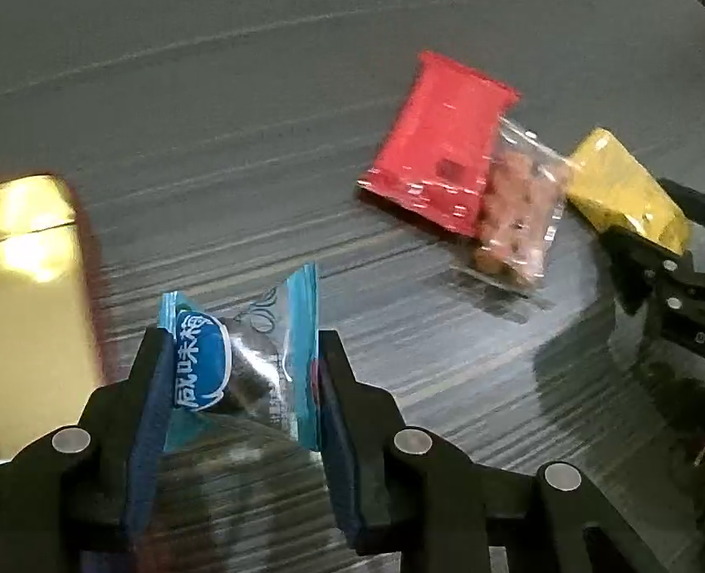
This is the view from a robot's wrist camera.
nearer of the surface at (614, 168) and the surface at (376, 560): the surface at (376, 560)
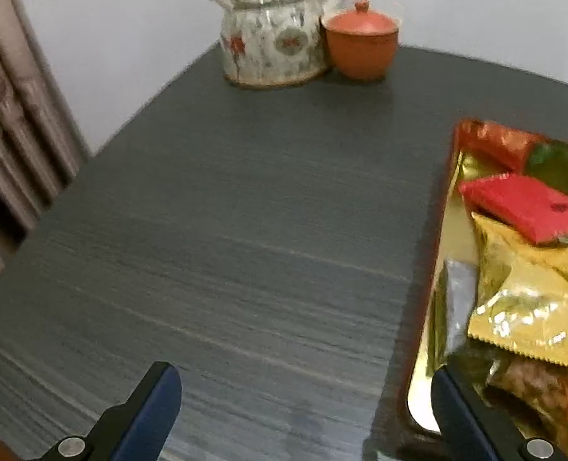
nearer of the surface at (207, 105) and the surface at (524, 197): the surface at (524, 197)
